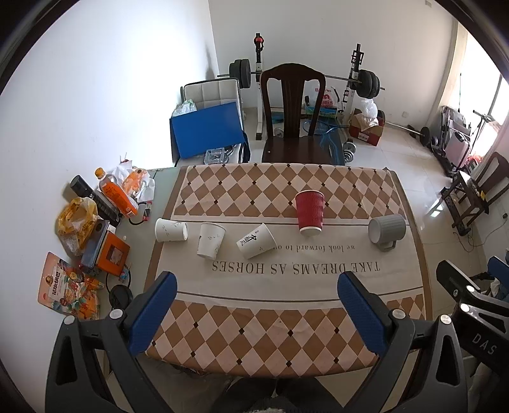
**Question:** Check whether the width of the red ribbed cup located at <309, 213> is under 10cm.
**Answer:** Yes

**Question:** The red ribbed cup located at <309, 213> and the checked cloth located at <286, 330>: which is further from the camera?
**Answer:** red ribbed cup

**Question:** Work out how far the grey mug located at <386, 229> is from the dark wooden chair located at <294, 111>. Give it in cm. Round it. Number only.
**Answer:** 105

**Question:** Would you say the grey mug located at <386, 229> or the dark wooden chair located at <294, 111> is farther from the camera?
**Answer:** dark wooden chair

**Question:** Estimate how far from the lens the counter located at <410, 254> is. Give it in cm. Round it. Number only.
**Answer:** 49

